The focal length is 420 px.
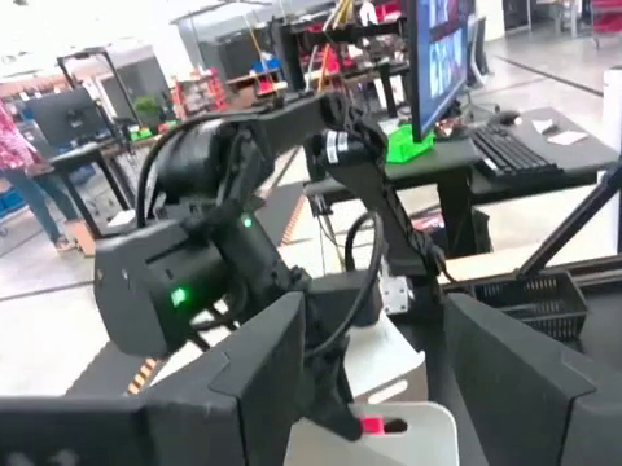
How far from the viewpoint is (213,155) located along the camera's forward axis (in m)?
0.279

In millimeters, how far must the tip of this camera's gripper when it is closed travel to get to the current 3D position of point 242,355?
47

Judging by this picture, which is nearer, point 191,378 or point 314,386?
point 191,378

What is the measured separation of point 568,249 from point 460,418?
43.6 cm

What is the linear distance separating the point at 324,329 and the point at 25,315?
12.891 feet

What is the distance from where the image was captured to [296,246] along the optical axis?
10.217ft

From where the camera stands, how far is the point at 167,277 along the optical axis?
0.250 meters

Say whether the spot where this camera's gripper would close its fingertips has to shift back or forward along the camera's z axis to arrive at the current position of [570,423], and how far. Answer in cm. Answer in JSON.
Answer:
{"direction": "back", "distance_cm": 5.3}

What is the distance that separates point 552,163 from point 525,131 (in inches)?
12.43

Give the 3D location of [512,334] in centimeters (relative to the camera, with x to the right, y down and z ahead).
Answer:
(3.8, 1.9, 7.7)

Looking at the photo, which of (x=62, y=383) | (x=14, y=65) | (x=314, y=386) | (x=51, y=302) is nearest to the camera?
(x=314, y=386)

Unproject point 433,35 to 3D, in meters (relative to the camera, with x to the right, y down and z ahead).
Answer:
(0.275, -0.444, 0.925)

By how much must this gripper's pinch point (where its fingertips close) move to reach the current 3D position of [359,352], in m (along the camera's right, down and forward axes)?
(0.067, 0.186, 0.606)

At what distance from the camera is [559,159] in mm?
997

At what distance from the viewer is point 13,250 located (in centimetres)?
509.4

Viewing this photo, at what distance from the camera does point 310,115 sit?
1.332ft

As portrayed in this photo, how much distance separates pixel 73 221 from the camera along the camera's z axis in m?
4.291

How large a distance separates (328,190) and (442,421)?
2.758 feet

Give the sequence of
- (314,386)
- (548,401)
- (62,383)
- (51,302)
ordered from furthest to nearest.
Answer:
(51,302)
(62,383)
(314,386)
(548,401)

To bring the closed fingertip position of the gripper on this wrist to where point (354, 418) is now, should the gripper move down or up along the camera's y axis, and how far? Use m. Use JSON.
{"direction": "down", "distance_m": 0.126}

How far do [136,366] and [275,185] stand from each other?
8.331 ft

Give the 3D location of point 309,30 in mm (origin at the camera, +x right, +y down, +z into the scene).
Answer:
(-3, -488, 1012)

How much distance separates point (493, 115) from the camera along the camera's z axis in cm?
139.5

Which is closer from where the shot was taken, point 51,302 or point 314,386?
point 314,386

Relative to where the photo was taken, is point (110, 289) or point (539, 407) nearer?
point (539, 407)

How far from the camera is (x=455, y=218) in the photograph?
3.494 ft

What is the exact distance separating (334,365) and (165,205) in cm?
17.1
